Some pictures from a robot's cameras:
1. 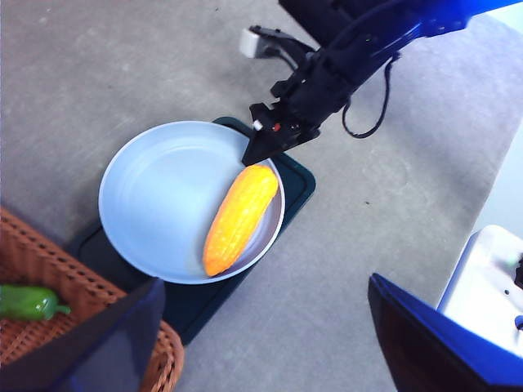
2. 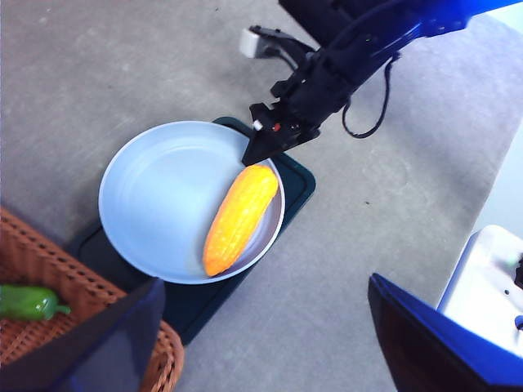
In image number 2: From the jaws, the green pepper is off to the left as seen in the photo.
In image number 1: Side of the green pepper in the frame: left.
